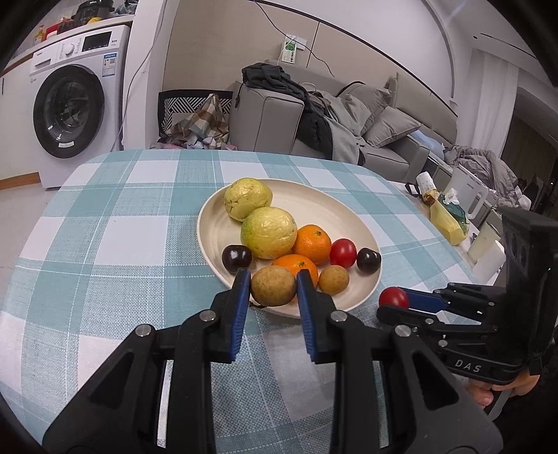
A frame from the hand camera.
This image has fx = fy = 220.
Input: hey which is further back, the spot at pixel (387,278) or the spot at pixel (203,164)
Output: The spot at pixel (203,164).
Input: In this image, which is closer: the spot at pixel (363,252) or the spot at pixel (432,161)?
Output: The spot at pixel (363,252).
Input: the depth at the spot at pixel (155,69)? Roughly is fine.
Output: Roughly 31 in.
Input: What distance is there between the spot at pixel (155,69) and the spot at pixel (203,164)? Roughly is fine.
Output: Roughly 38 in.
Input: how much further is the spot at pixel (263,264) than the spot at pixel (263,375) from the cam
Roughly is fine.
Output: Roughly 3 in.
